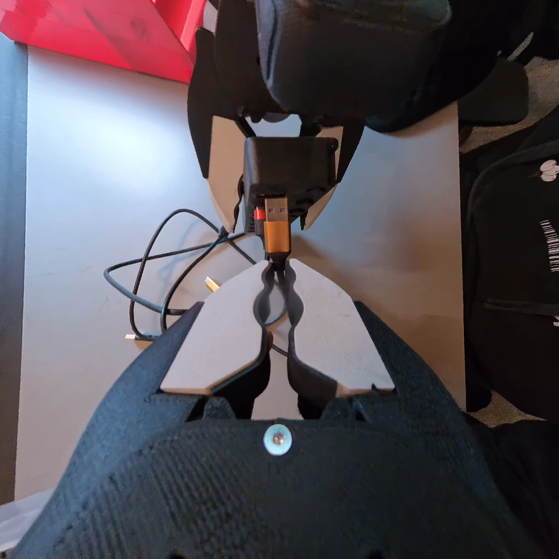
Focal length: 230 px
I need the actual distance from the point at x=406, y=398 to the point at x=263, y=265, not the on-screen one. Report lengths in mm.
80 mm
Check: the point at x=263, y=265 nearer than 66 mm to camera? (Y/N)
N
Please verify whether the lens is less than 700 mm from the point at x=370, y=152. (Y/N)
Y
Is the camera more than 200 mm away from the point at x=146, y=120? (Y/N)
Y
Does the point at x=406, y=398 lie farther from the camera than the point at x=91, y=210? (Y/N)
N
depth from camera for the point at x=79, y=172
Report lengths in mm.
310 mm
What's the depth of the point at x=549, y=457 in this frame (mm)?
202 mm
